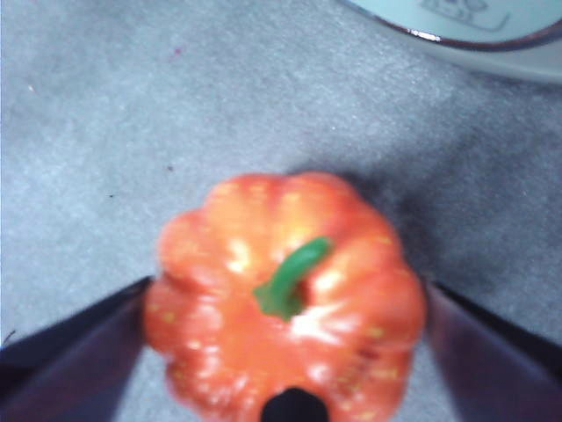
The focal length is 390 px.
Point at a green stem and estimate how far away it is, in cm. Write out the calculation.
Location: (277, 298)
Edges: (264, 312), (329, 249)
Size in the image = √((329 - 264)² + (312 - 249)²) = 91 px
Physical size ≈ 2.1 cm
Depth = focal length · physical size / size in the image = 390 · 2.1 / 91 = 9.0 cm
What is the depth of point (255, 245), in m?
0.098
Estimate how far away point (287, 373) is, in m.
0.090
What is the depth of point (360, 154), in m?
0.150
